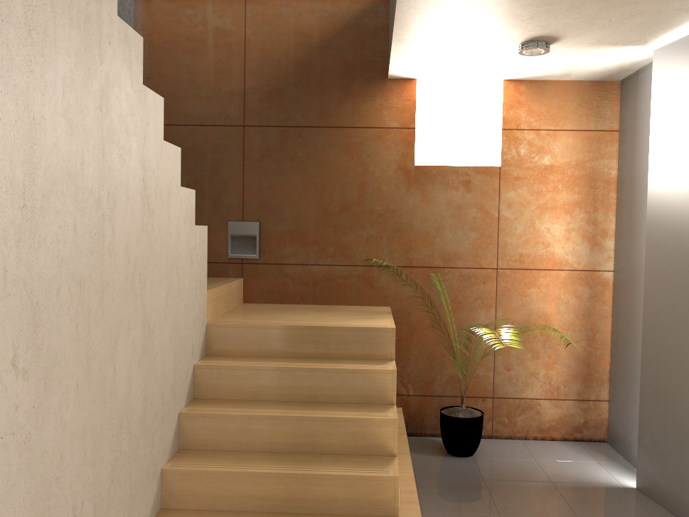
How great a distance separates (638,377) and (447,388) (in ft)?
4.09

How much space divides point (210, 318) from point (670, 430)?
257 centimetres

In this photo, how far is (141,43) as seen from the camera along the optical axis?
245 centimetres

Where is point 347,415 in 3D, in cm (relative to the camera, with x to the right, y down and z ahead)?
(1, 75, 302)

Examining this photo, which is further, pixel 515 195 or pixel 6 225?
pixel 515 195

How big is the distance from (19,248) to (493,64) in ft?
10.5

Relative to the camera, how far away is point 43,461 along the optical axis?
69.4 inches

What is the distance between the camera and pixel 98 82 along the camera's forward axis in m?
2.07

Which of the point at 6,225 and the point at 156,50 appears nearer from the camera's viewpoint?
the point at 6,225

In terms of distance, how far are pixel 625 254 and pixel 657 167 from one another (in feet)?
2.84

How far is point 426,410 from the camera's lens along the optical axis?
4486mm

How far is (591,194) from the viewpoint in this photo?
4.38m

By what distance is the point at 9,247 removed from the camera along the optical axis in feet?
5.19

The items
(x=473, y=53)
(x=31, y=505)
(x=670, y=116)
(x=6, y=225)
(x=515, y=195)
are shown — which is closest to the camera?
(x=6, y=225)

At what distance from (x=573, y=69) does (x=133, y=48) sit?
113 inches

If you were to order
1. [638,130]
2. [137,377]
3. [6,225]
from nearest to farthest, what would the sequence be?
[6,225] < [137,377] < [638,130]

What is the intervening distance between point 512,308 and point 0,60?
143 inches

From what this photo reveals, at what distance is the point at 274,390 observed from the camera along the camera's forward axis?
326 cm

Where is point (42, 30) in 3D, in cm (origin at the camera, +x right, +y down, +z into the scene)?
(-82, -62, 172)

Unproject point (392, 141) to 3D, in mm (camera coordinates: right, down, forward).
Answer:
(339, -817, 4420)

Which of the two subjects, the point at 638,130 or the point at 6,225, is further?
the point at 638,130

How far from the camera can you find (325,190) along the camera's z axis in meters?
4.46

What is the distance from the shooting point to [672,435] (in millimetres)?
3321
